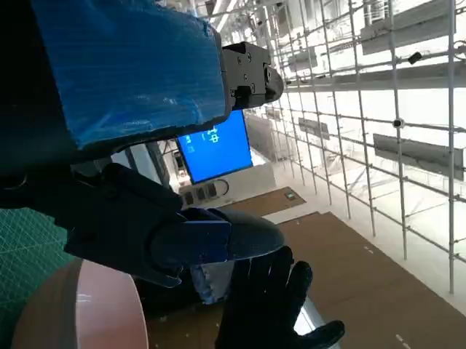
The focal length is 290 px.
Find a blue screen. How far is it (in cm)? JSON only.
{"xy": [216, 147], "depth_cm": 143.4}
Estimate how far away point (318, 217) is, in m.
3.668
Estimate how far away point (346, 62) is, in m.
3.240
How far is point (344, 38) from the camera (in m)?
3.179
